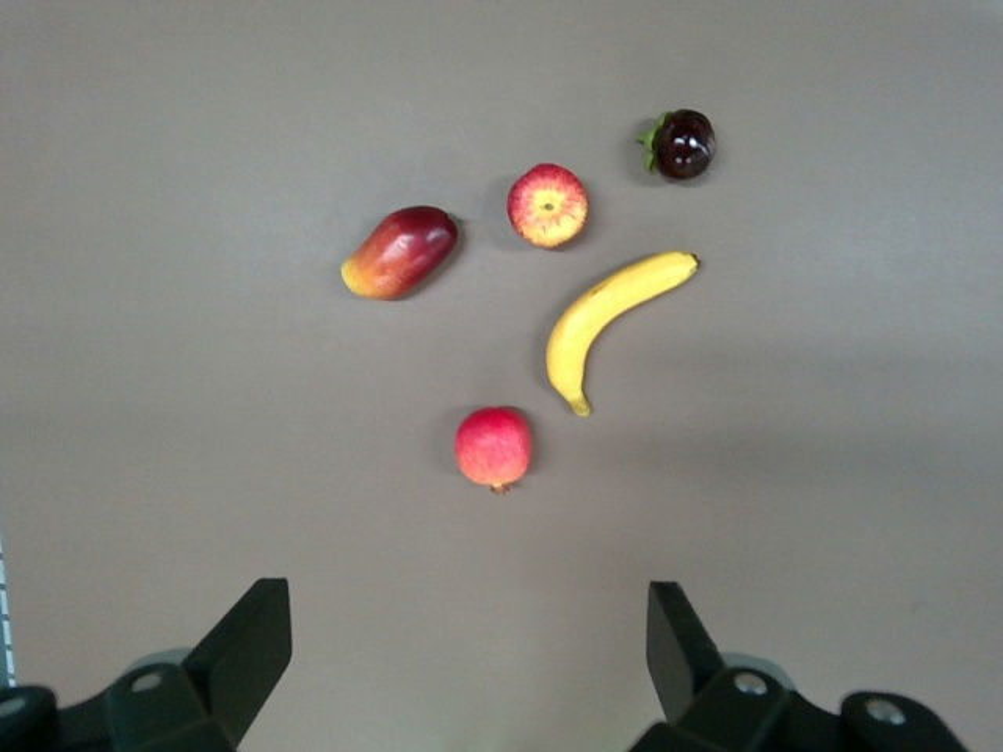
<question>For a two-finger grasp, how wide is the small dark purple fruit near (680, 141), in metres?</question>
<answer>0.060 metres</answer>
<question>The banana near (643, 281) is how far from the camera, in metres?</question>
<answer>0.574 metres</answer>
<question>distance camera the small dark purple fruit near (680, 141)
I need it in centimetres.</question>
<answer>53.8 centimetres</answer>
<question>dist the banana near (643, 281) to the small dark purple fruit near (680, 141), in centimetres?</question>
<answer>12.7 centimetres</answer>
